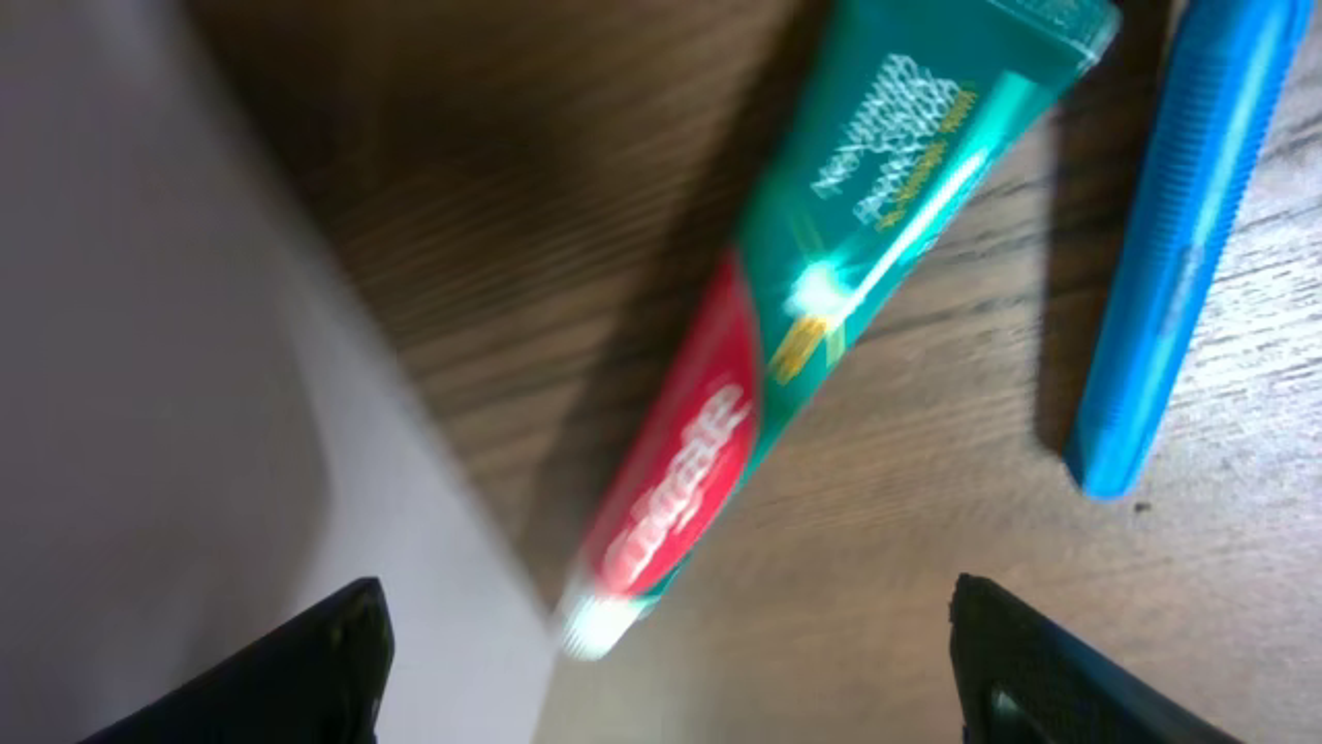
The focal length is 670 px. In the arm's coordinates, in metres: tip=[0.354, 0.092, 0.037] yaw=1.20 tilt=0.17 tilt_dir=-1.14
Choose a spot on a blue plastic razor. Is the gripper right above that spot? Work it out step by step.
Blue plastic razor: at (1236, 38)
Where the gripper would land: (676, 468)
Error right in the picture ≈ 0.068 m
Error up in the picture ≈ 0.071 m
Picture right, in the arm's axes = (cos(yaw), sin(yaw)) = (cos(1.20), sin(1.20)) = (0.362, 0.932)
Picture up, in the arm's axes = (-sin(yaw), cos(yaw)) = (-0.932, 0.362)
Move = error right × picture right + error up × picture up = 0.068 × (0.362, 0.932) + 0.071 × (-0.932, 0.362) = (-0.042, 0.089) m
Goal = tip + move = (0.354, 0.092) + (-0.042, 0.089) = (0.312, 0.181) m
Distance to move = √((-0.042)² + 0.089²) = 0.098 m
Lined up (within 0.02 m)? 0.098 ≥ 0.02, so no
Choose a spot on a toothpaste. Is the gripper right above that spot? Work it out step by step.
Toothpaste: at (942, 71)
Where the gripper would land: (676, 468)
Error right in the picture ≈ 0.035 m
Error up in the picture ≈ 0.066 m
Picture right, in the arm's axes = (cos(yaw), sin(yaw)) = (cos(1.20), sin(1.20)) = (0.362, 0.932)
Picture up, in the arm's axes = (-sin(yaw), cos(yaw)) = (-0.932, 0.362)
Move = error right × picture right + error up × picture up = 0.035 × (0.362, 0.932) + 0.066 × (-0.932, 0.362) = (-0.049, 0.057) m
Goal = tip + move = (0.354, 0.092) + (-0.049, 0.057) = (0.305, 0.149) m
Distance to move = √((-0.049)² + 0.057²) = 0.075 m
Lined up (within 0.02 m)? 0.075 ≥ 0.02, so no
